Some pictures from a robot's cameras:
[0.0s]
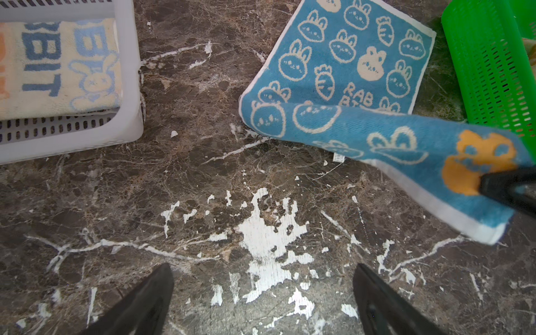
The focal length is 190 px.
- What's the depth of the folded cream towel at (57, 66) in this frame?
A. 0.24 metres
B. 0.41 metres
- A. 0.24 metres
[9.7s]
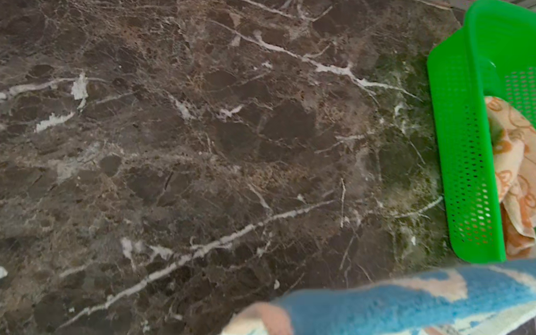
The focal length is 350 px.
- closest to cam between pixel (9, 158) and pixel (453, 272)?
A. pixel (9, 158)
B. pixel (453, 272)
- B. pixel (453, 272)
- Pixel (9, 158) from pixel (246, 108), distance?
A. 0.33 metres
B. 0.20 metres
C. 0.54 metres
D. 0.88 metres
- B. 0.20 metres
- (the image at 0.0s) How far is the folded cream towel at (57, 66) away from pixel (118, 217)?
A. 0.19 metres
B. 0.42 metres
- A. 0.19 metres
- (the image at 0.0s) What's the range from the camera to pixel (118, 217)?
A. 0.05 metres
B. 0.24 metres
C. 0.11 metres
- B. 0.24 metres
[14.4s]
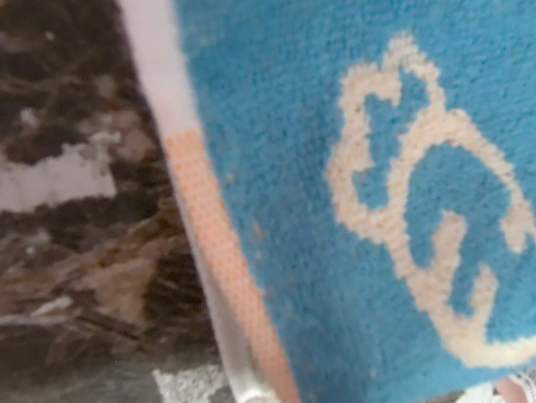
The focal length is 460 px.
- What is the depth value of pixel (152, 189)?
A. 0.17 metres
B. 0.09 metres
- B. 0.09 metres
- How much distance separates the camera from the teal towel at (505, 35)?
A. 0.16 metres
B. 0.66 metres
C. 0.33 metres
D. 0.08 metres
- D. 0.08 metres
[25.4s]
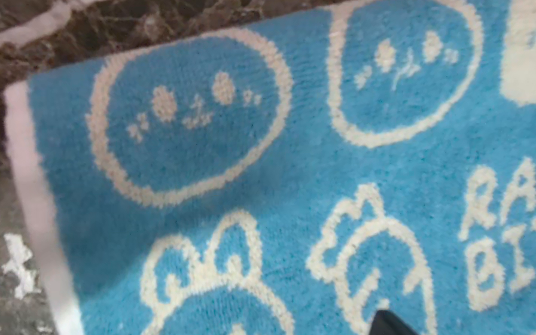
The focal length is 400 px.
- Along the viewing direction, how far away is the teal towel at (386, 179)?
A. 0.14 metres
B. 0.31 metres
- A. 0.14 metres
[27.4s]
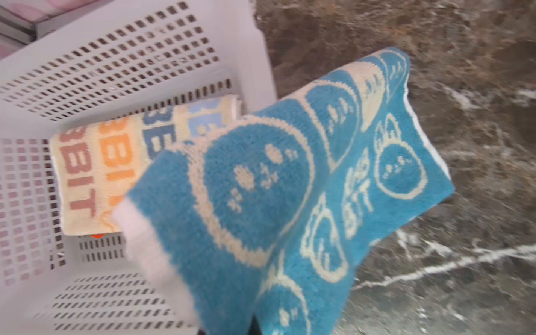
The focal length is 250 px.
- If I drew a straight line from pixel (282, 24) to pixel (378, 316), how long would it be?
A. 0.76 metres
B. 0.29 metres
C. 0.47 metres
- B. 0.29 metres
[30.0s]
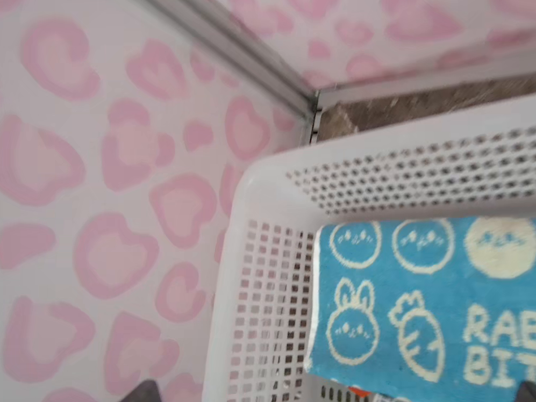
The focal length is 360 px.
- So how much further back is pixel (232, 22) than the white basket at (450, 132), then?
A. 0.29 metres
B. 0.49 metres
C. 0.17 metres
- C. 0.17 metres
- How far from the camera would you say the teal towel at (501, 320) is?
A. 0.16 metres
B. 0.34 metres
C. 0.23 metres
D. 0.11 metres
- C. 0.23 metres
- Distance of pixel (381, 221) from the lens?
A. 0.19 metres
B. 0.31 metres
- B. 0.31 metres
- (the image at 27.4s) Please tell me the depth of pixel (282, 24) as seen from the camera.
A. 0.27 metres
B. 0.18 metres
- A. 0.27 metres
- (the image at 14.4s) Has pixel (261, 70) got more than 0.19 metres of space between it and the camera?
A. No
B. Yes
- A. No
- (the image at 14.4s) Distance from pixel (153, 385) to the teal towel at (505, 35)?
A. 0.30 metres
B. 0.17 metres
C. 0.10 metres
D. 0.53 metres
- C. 0.10 metres
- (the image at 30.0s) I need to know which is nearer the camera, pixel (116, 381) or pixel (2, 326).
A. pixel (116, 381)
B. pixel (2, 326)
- B. pixel (2, 326)
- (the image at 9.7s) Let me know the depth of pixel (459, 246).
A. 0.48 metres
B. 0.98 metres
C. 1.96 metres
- A. 0.48 metres
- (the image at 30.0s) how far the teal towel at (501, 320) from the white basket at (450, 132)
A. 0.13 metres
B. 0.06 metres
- A. 0.13 metres
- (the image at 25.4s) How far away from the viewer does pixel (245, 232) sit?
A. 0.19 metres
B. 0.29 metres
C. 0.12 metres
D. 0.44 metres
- C. 0.12 metres
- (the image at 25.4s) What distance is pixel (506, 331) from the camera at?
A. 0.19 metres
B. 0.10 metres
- A. 0.19 metres
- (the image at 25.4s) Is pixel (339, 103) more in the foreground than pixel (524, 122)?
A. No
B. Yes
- B. Yes
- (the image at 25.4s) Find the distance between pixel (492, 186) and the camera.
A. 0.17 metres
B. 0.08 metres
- A. 0.17 metres
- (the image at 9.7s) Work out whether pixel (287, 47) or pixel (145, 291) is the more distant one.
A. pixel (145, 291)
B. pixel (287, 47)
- B. pixel (287, 47)
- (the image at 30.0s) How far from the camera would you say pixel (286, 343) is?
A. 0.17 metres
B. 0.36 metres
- B. 0.36 metres
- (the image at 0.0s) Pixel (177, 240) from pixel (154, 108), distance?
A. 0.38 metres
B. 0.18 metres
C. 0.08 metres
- B. 0.18 metres
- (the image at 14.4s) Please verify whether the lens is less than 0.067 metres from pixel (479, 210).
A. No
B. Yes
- A. No
